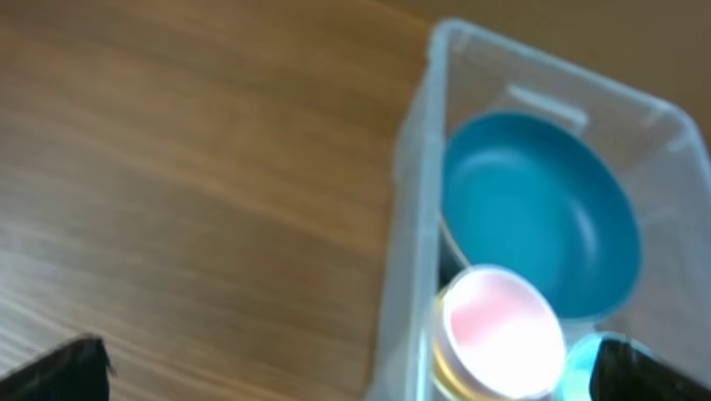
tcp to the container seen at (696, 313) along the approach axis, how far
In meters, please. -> approximately 0.252 m
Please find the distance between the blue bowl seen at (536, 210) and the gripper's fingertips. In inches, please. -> approximately 17.2 in
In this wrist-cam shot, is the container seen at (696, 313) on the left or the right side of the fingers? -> right
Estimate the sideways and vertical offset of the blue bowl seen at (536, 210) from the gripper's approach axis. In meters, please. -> right by 0.178 m and down by 0.170 m
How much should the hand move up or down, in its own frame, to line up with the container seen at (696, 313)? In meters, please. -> down by 0.205 m
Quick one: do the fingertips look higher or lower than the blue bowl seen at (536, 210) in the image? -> lower
